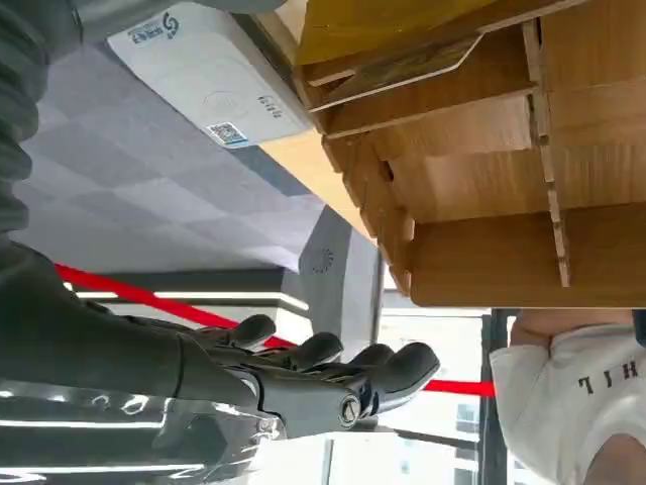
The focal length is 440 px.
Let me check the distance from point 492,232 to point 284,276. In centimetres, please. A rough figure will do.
322
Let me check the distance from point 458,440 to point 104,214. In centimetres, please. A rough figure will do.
311
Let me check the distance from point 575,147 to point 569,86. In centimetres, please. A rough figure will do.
5
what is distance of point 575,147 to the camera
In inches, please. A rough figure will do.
9
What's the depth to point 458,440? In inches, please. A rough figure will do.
135
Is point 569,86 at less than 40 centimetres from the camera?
Yep
